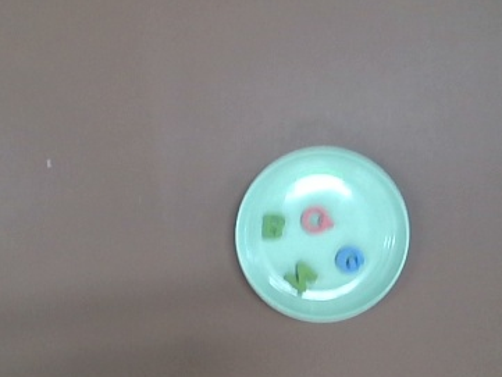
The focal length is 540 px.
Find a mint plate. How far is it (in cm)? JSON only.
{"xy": [324, 175], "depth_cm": 63.0}
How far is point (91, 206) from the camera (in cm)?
64.9
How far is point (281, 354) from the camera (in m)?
0.648
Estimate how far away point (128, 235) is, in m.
0.649
